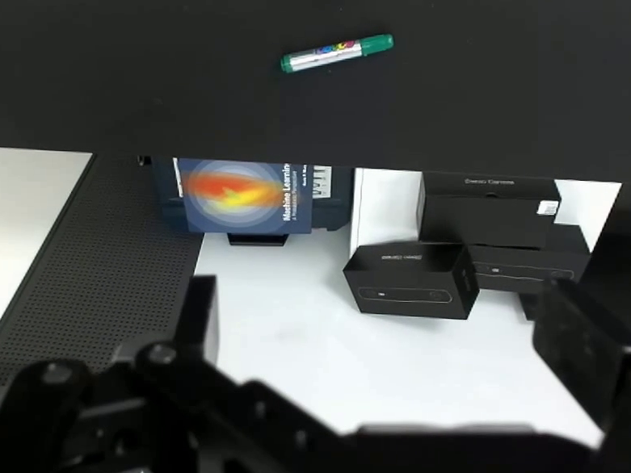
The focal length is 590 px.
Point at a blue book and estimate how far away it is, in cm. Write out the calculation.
Location: (243, 197)
Edge pixels: (183, 194), (311, 200)
Size in the image = √((311 - 183)² + (200 - 194)²) = 128 px
Real size ≈ 23.4 cm
Distance = focal length · real size / size in the image = 590 · 23.4 / 128 = 107.9 cm
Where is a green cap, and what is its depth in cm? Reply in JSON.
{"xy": [378, 43], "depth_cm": 61.9}
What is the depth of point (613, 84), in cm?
63.3
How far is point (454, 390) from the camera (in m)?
0.99
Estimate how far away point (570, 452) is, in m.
0.09
